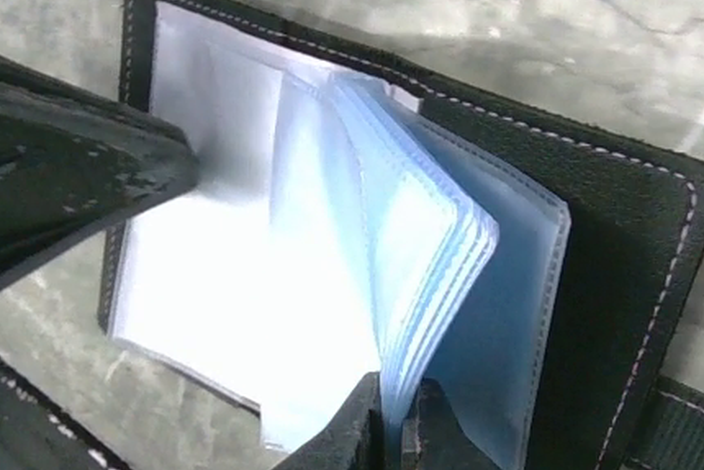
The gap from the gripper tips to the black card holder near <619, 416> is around 44 mm.
